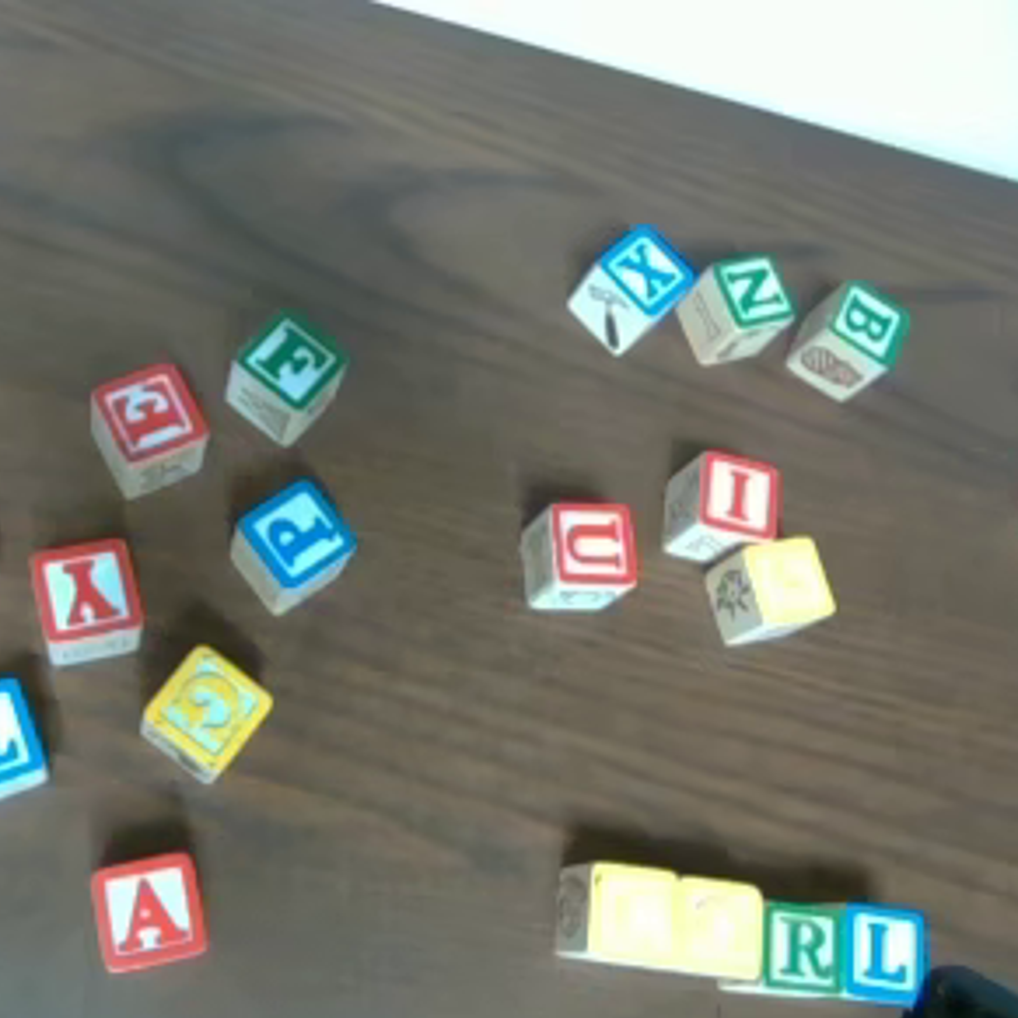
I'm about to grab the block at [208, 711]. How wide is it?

I'd say 3.1 cm.

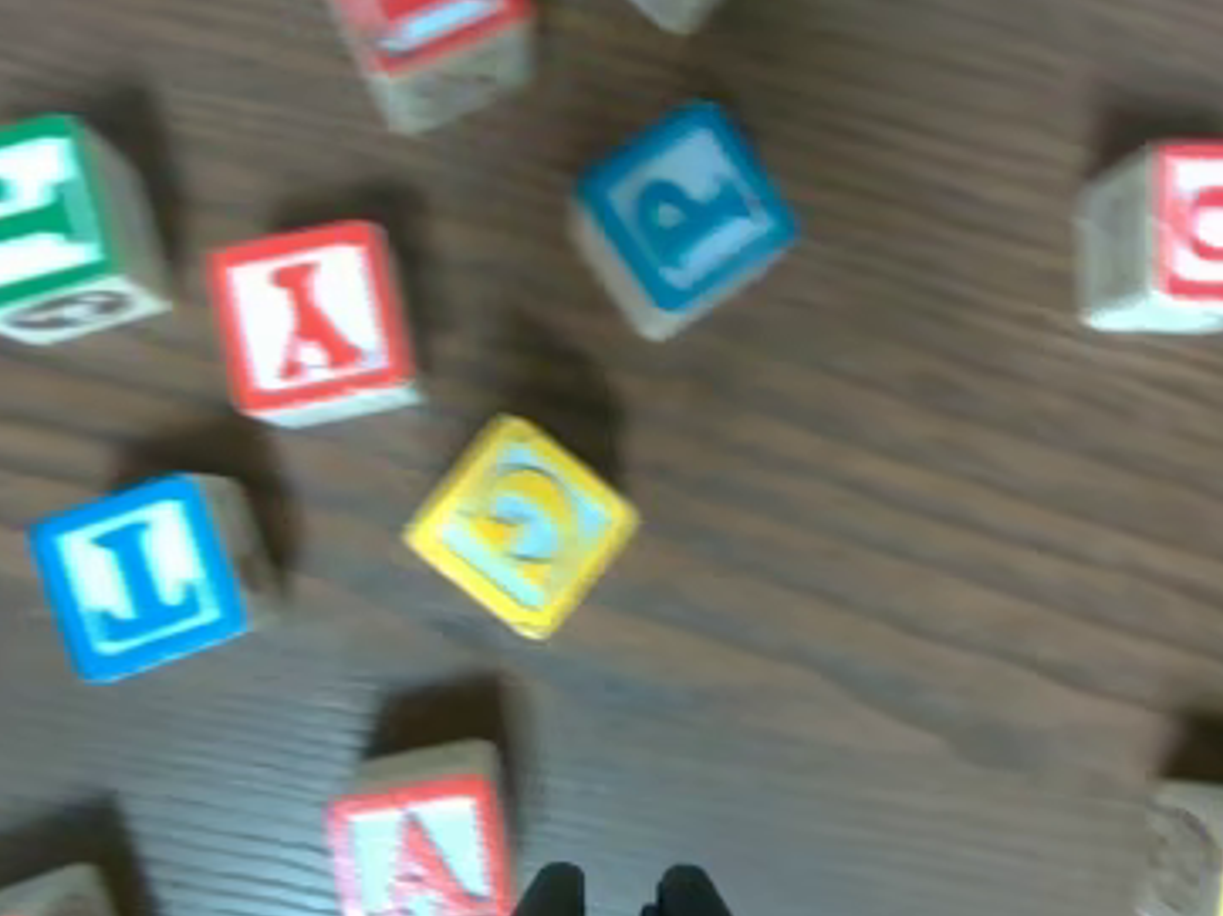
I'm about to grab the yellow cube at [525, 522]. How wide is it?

I'd say 3.2 cm.

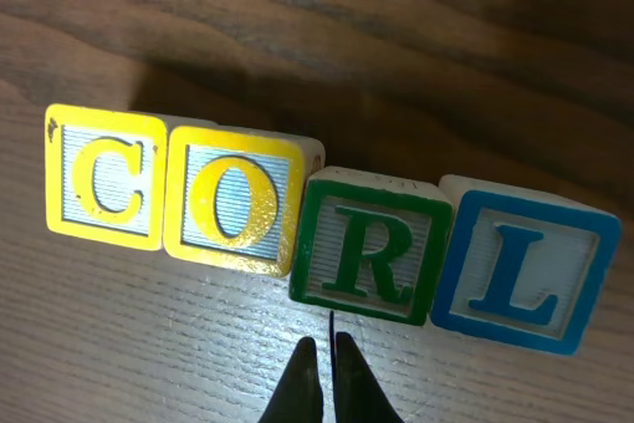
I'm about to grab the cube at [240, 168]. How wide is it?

I'd say 2.9 cm.

